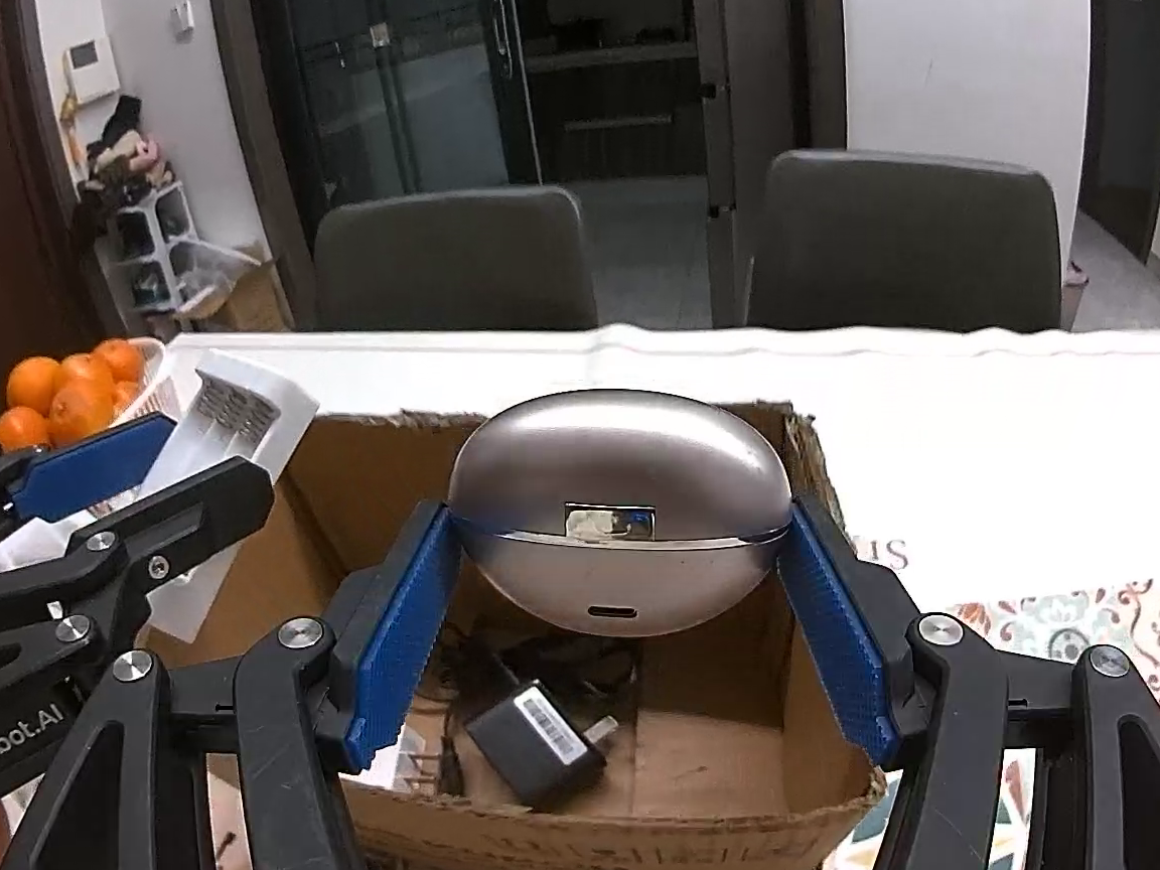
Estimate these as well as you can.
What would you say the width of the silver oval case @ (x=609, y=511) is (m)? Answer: 0.062 meters.
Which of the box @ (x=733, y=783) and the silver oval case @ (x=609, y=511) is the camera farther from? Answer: The box.
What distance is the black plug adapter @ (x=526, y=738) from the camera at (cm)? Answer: 22.7 centimeters.
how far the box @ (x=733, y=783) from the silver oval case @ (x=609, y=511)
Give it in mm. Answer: 208 millimeters.
